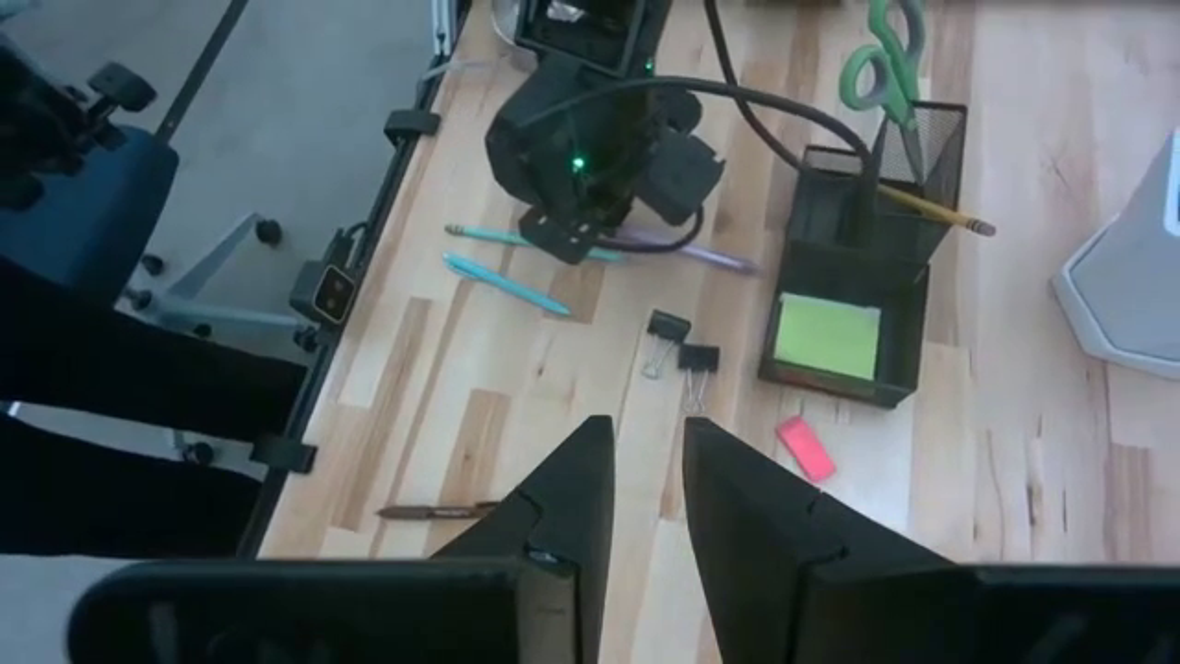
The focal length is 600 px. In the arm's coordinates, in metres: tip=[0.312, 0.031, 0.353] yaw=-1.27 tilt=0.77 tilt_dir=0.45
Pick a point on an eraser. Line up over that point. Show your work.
Eraser: at (808, 445)
Where the gripper would land: (673, 553)
Offset right in the image ≈ 0.106 m
Offset up in the image ≈ 0.076 m
Image right, in the arm's axes = (cos(yaw), sin(yaw)) = (cos(-1.27), sin(-1.27)) = (0.296, -0.955)
Image up, in the arm's axes = (-sin(yaw), cos(yaw)) = (0.955, 0.296)
Move = offset right × image right + offset up × image up = 0.106 × (0.296, -0.955) + 0.076 × (0.955, 0.296) = (0.104, -0.079) m
Goal = tip + move = (0.312, 0.031) + (0.104, -0.079) = (0.416, -0.048) m
Length of the move = √(0.104² + (-0.079)²) = 0.131 m
Lined up to begin with (within 0.02 m)? 0.131 ≥ 0.02, so no
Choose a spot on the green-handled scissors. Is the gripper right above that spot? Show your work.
Green-handled scissors: at (891, 54)
Where the gripper would land: (673, 553)
Offset right in the image ≈ 0.161 m
Offset up in the image ≈ 0.300 m
Image right, in the arm's axes = (cos(yaw), sin(yaw)) = (cos(-1.27), sin(-1.27)) = (0.296, -0.955)
Image up, in the arm's axes = (-sin(yaw), cos(yaw)) = (0.955, 0.296)
Move = offset right × image right + offset up × image up = 0.161 × (0.296, -0.955) + 0.300 × (0.955, 0.296) = (0.334, -0.065) m
Goal = tip + move = (0.312, 0.031) + (0.334, -0.065) = (0.646, -0.034) m
Length of the move = √(0.334² + (-0.065)²) = 0.340 m
Lined up (within 0.02 m)? 0.340 ≥ 0.02, so no
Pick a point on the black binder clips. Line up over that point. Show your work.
Black binder clips: at (688, 355)
Where the gripper would land: (673, 553)
Offset right in the image ≈ 0.020 m
Offset up in the image ≈ 0.154 m
Image right, in the arm's axes = (cos(yaw), sin(yaw)) = (cos(-1.27), sin(-1.27)) = (0.296, -0.955)
Image up, in the arm's axes = (-sin(yaw), cos(yaw)) = (0.955, 0.296)
Move = offset right × image right + offset up × image up = 0.020 × (0.296, -0.955) + 0.154 × (0.955, 0.296) = (0.153, 0.026) m
Goal = tip + move = (0.312, 0.031) + (0.153, 0.026) = (0.465, 0.057) m
Length of the move = √(0.153² + 0.026²) = 0.155 m
Lined up to begin with (within 0.02 m)? 0.155 ≥ 0.02, so no
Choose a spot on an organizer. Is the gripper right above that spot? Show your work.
Organizer: at (863, 277)
Where the gripper would land: (673, 553)
Offset right in the image ≈ 0.160 m
Offset up in the image ≈ 0.201 m
Image right, in the arm's axes = (cos(yaw), sin(yaw)) = (cos(-1.27), sin(-1.27)) = (0.296, -0.955)
Image up, in the arm's axes = (-sin(yaw), cos(yaw)) = (0.955, 0.296)
Move = offset right × image right + offset up × image up = 0.160 × (0.296, -0.955) + 0.201 × (0.955, 0.296) = (0.239, -0.093) m
Goal = tip + move = (0.312, 0.031) + (0.239, -0.093) = (0.551, -0.062) m
Length of the move = √(0.239² + (-0.093)²) = 0.256 m
Lined up (within 0.02 m)? 0.256 ≥ 0.02, so no
